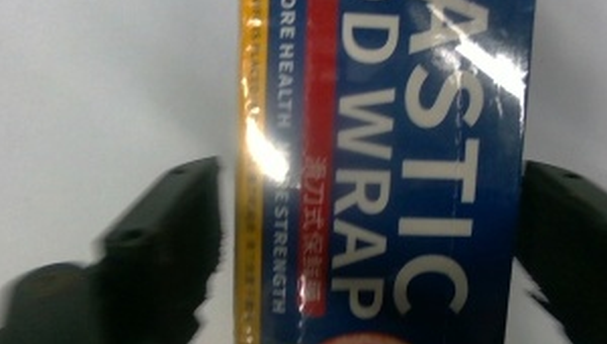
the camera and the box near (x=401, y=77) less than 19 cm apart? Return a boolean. true
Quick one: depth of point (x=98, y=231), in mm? 139 mm or so.
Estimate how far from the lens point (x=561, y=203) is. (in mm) I'd say 77 mm.
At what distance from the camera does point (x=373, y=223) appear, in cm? Depth: 8.0 cm.
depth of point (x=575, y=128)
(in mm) It's roughly 130 mm from the lens.
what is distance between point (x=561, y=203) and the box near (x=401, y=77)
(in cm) ~3.7 cm
